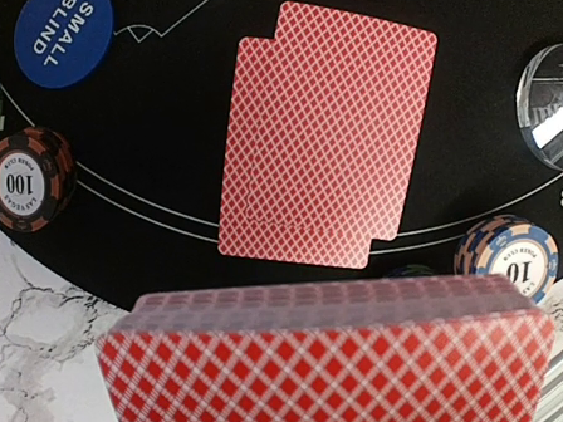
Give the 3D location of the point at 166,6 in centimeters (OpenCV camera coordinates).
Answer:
(-4.7, -8.1, 15.3)

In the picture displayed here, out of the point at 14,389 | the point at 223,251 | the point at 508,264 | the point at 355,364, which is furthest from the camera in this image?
the point at 14,389

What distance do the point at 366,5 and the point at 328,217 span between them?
8.7 cm

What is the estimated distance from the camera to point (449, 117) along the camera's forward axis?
0.528ft

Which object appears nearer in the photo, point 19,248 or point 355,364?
point 355,364

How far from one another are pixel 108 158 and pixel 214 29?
0.067 metres

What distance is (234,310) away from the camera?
56 mm

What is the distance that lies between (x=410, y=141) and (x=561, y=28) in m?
0.091

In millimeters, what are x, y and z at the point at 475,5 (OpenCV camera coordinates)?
(77, -87, 149)

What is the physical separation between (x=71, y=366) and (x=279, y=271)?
125mm

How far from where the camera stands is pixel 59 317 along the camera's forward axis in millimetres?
188

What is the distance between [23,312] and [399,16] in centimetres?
22.2

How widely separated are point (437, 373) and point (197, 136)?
137 mm

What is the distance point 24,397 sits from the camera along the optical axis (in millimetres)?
202

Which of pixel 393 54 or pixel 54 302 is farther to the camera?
pixel 54 302

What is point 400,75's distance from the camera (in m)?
0.157

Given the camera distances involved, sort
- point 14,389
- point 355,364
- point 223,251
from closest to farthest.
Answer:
point 355,364, point 223,251, point 14,389

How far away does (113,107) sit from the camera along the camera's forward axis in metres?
0.162

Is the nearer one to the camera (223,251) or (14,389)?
(223,251)

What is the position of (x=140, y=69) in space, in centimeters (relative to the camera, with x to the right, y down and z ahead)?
(-5.7, -5.7, 15.9)

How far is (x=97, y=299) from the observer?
0.186 metres

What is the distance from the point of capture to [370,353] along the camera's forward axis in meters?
0.049

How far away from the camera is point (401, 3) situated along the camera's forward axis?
151 millimetres
